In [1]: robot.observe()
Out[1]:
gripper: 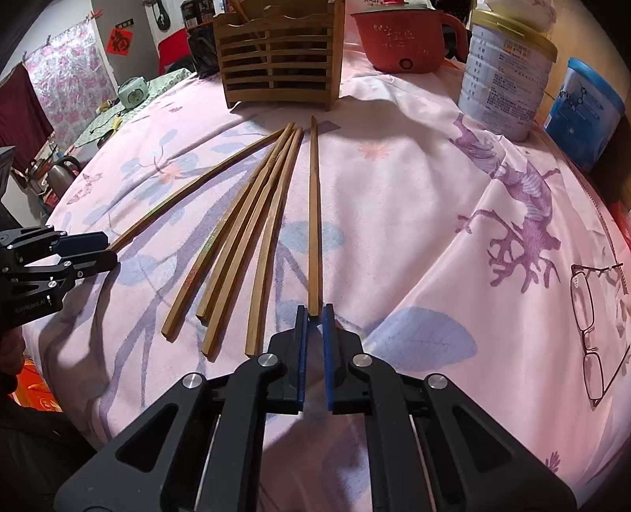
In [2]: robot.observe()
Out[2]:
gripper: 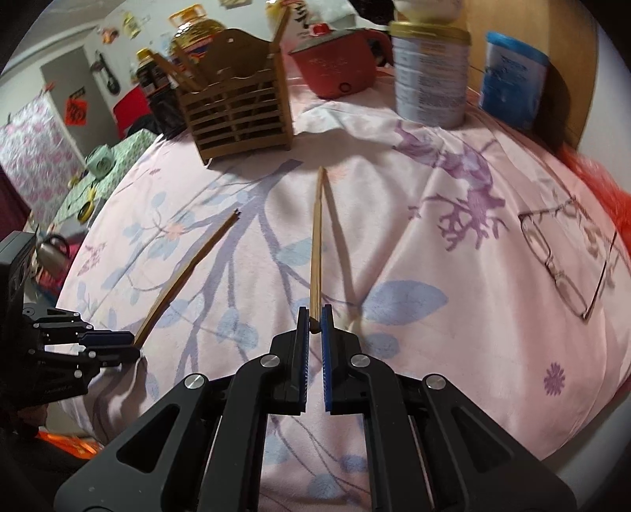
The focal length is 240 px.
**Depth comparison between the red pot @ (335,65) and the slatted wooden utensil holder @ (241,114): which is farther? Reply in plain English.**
The red pot, it's more distant.

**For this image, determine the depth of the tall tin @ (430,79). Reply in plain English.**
Estimated at 10.1 in.

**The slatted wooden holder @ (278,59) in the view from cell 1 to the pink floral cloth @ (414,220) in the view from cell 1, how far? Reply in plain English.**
Roughly 9.0 in.

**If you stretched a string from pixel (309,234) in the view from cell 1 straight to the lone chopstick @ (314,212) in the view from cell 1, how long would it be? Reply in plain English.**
I'd say 0.7 in.

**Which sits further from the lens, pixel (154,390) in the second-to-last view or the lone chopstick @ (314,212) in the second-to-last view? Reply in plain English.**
The lone chopstick @ (314,212) in the second-to-last view is the more distant one.

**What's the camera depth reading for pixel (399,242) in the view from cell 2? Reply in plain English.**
That's 7.8 in.

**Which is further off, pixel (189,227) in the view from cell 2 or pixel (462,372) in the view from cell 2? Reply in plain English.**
Farther: pixel (189,227) in the view from cell 2

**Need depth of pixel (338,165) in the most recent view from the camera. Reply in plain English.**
Roughly 10.8 in.

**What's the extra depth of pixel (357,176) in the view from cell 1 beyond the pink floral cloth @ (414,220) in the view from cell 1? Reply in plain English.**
by 1.0 in

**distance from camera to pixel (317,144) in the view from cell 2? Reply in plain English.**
It's about 12.4 in away.

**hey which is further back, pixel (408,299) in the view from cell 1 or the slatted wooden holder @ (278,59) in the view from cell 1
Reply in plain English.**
The slatted wooden holder @ (278,59) in the view from cell 1 is more distant.

